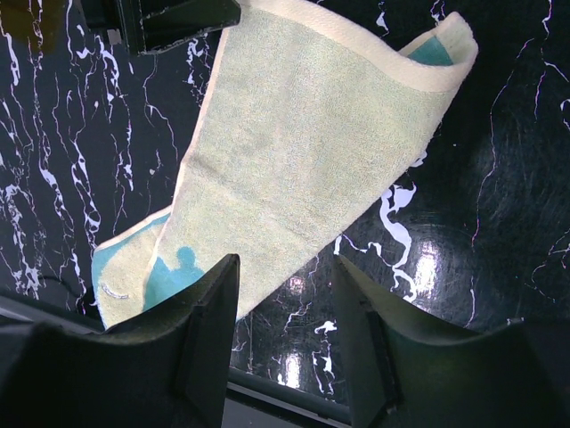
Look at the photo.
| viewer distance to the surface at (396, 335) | 0.07 meters |
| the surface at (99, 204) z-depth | 0.38 meters |
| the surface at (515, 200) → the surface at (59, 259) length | 0.49 meters |
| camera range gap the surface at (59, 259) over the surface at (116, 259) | 0.07 meters |
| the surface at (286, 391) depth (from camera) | 0.34 meters |
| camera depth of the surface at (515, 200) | 0.23 meters |
